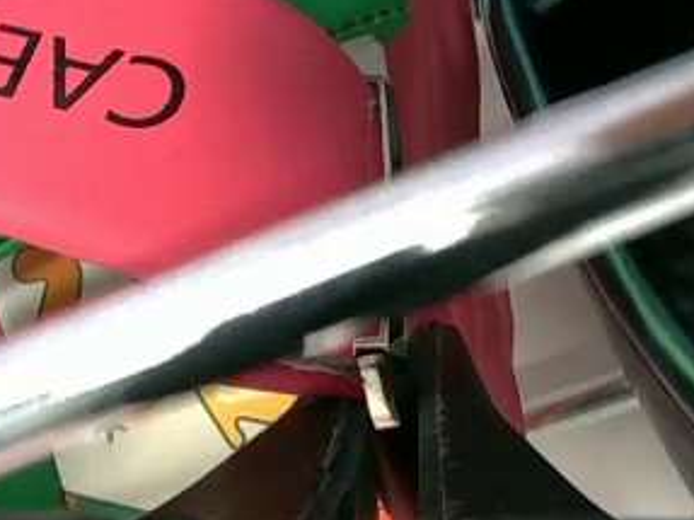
(1) Is the separation between the spot at pixel column 506, row 194 and the camera under 0.041m? Answer yes or no.
Solution: No.
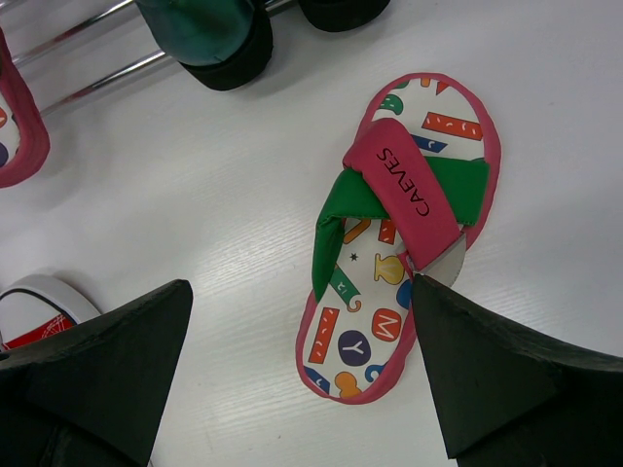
(2) Is the separation between the spot at pixel column 592, row 319 and the camera under 0.21m? Answer yes or no.
Solution: No.
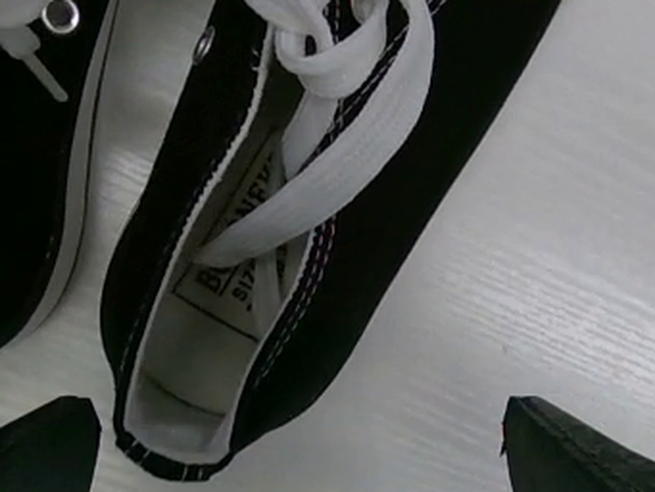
(3) Is the separation between the spot at pixel column 146, row 270 and the camera under 0.095m? Answer yes or no.
Solution: No.
